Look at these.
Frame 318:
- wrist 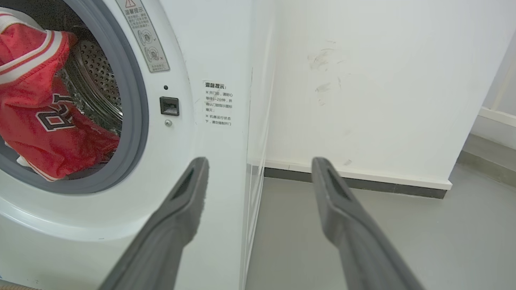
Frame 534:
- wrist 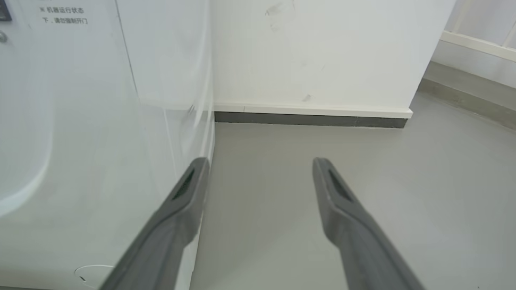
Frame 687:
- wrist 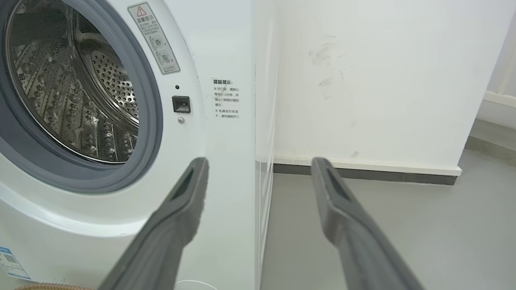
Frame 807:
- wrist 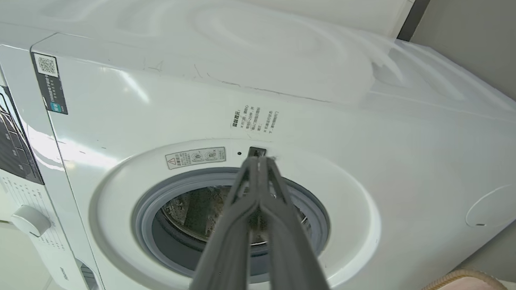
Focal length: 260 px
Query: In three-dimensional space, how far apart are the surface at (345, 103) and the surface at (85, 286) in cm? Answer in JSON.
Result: {"answer_cm": 63.6}
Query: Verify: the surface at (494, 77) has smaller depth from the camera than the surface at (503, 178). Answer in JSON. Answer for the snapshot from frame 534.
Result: {"answer": false}
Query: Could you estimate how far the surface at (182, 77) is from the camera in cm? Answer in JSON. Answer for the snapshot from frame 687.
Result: {"answer_cm": 32.7}
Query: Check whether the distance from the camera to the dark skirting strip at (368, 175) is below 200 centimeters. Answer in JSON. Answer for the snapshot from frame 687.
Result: {"answer": true}
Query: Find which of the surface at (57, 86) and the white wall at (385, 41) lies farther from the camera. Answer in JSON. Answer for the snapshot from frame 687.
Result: {"answer": "white wall at (385, 41)"}
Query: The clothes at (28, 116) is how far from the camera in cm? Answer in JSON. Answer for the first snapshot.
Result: {"answer_cm": 30.7}
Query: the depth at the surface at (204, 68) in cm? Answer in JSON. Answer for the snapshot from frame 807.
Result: {"answer_cm": 28.4}
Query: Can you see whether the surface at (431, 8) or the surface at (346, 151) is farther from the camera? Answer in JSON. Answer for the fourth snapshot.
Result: {"answer": "surface at (431, 8)"}
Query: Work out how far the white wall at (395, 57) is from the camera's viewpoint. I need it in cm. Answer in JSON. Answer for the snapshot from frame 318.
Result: {"answer_cm": 78.3}
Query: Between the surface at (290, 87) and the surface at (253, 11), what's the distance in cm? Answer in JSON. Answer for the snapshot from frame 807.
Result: {"answer_cm": 41.1}
